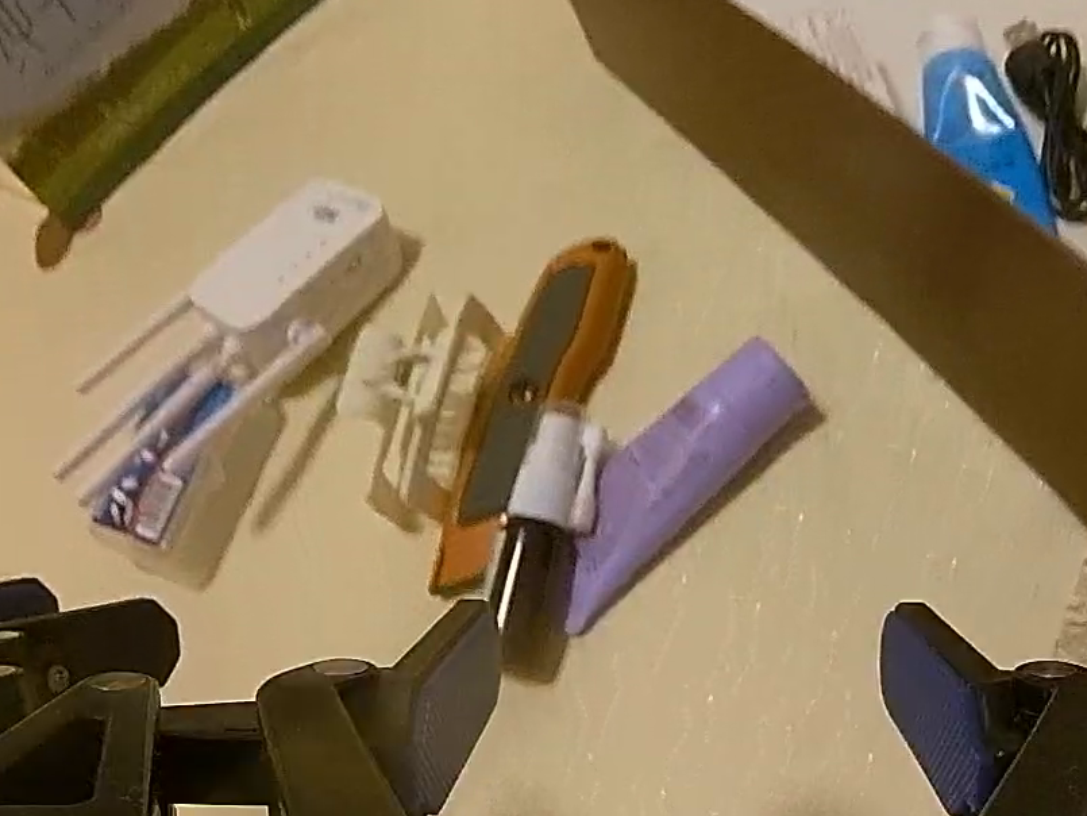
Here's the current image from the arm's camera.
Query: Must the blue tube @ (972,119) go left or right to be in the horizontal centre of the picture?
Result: Left.
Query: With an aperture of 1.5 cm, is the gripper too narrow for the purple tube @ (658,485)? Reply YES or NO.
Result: YES.
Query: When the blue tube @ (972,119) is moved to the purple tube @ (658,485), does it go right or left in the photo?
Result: Left.
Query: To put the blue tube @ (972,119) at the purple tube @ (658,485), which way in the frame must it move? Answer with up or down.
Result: Down.
